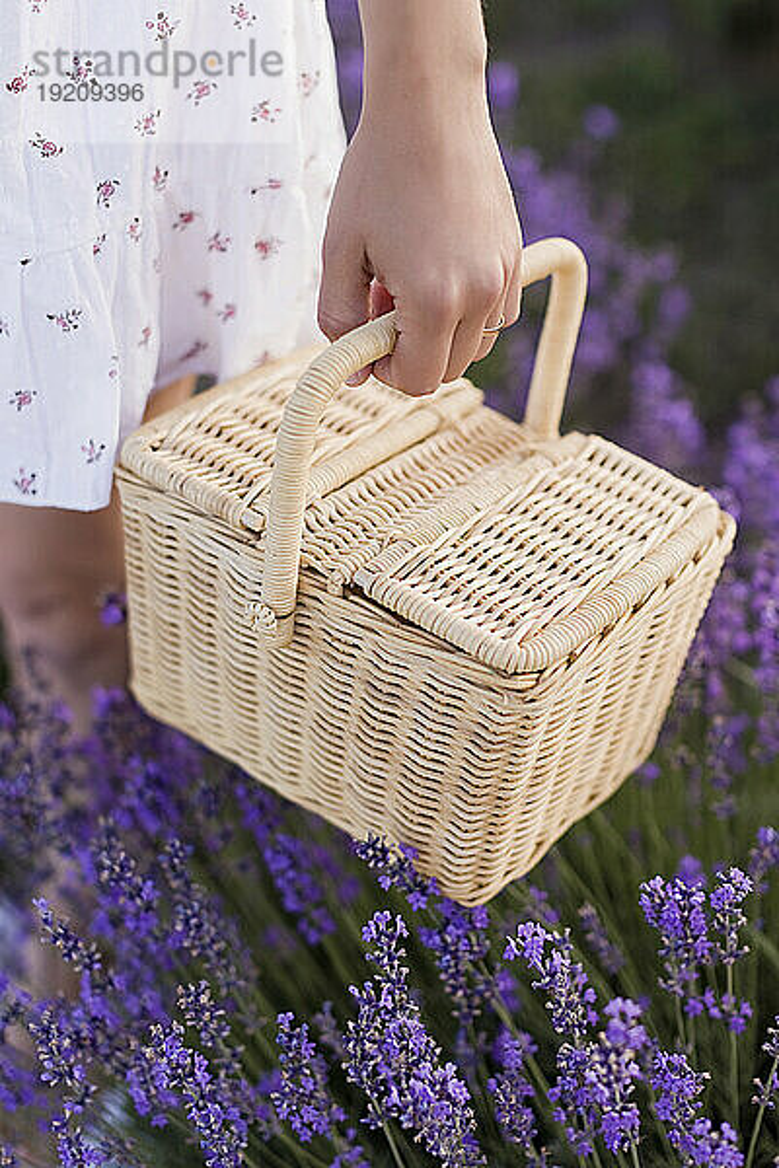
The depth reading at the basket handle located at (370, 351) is 29.7in.
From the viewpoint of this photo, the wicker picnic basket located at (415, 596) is 30.6in away.
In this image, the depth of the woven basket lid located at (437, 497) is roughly 33.3in.
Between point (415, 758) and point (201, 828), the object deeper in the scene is point (201, 828).
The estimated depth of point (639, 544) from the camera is 32.5in.
